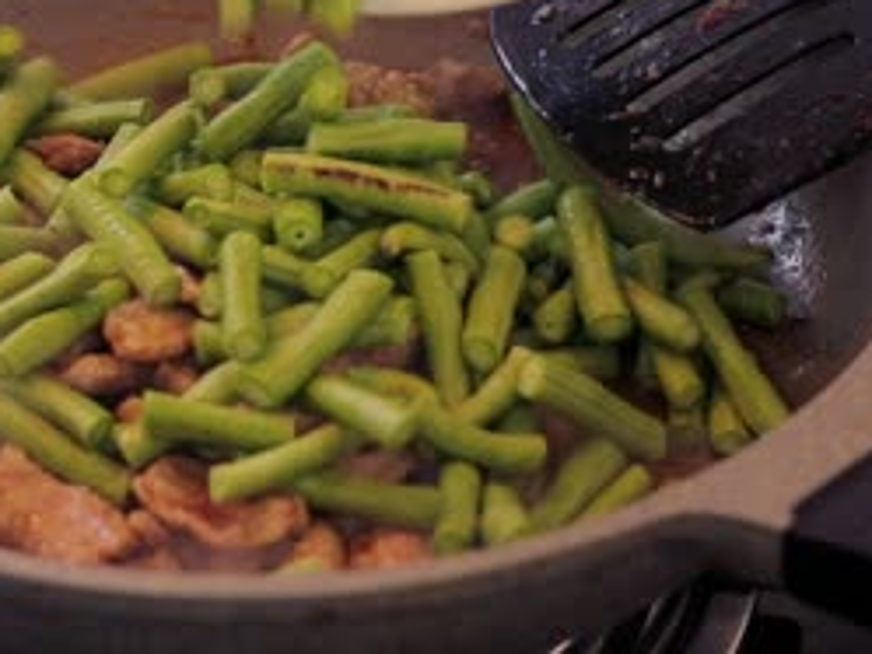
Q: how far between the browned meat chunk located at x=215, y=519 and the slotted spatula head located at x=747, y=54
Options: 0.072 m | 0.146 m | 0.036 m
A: 0.146 m
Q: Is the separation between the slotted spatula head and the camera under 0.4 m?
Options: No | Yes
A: No
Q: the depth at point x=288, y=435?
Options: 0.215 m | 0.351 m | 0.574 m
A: 0.574 m
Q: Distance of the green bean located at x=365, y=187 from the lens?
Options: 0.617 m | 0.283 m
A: 0.617 m
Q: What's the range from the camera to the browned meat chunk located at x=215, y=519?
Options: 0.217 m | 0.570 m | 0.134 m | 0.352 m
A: 0.570 m
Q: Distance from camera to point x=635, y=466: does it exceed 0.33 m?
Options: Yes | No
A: Yes
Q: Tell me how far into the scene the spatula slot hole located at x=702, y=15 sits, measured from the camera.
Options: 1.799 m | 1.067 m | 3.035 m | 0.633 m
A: 0.633 m
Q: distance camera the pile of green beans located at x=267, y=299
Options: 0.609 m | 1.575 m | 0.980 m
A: 0.609 m
